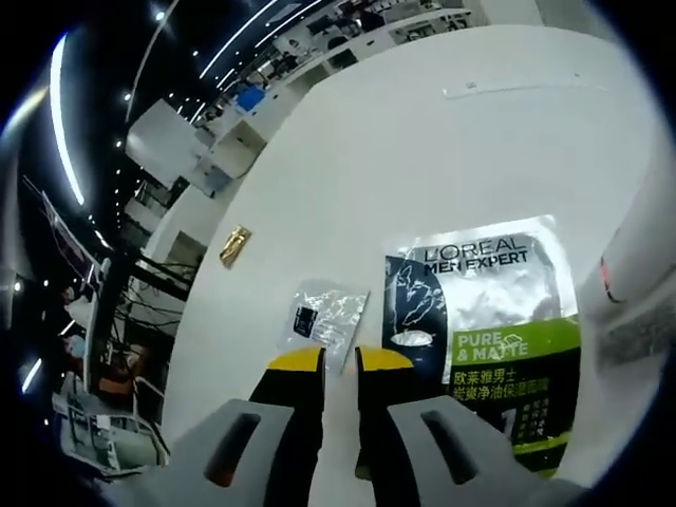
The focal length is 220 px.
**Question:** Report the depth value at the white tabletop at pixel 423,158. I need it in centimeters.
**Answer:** 18.5cm.

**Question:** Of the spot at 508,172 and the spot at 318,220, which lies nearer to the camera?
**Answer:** The spot at 508,172.

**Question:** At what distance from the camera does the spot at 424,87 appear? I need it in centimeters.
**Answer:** 25.7cm.

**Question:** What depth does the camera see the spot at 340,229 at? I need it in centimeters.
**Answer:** 19.9cm.

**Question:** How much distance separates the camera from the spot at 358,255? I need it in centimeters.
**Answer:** 17.3cm.

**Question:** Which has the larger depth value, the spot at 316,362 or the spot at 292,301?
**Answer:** The spot at 292,301.

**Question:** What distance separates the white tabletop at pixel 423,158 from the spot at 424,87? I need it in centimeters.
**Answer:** 18.7cm.

